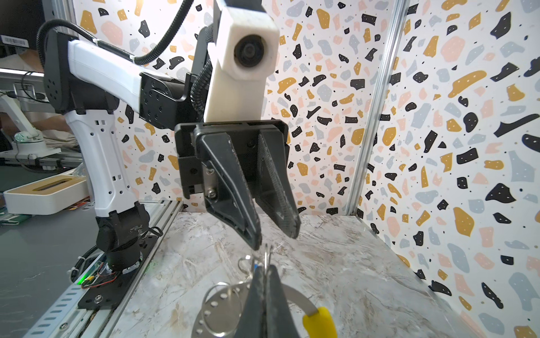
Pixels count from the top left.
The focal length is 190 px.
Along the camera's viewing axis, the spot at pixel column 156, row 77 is 0.240m out.
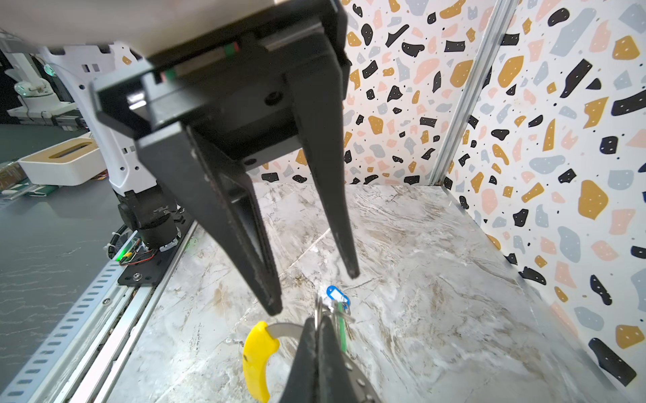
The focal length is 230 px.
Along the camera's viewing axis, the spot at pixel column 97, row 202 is 0.584m out.
